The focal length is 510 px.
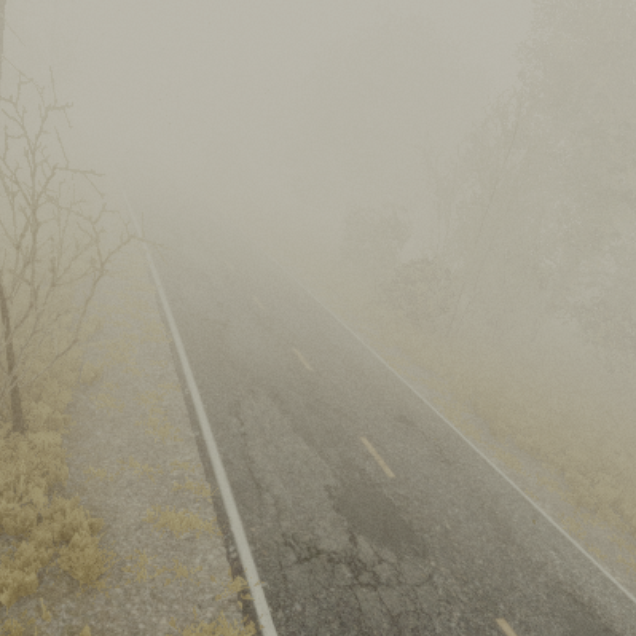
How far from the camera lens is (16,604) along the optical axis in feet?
19.3

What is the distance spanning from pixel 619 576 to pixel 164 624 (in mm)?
9036

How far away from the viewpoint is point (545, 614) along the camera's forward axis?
25.9 ft

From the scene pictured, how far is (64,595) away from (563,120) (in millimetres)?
26557

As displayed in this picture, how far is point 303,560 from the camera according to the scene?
24.9ft

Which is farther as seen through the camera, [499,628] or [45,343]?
[45,343]

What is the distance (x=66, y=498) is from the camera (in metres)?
7.71

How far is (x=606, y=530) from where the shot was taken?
11627 mm

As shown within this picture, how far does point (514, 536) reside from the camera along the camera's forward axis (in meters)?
9.79

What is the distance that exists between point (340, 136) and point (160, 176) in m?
17.5

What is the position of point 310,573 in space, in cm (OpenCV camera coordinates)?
(-12, 382, 738)

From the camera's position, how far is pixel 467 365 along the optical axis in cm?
2073

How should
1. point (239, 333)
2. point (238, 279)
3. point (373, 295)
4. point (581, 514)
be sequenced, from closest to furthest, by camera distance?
point (581, 514) < point (239, 333) < point (238, 279) < point (373, 295)

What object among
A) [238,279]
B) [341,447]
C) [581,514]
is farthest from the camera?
[238,279]

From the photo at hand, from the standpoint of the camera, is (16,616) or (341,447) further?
(341,447)

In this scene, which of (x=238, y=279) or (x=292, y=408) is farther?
(x=238, y=279)
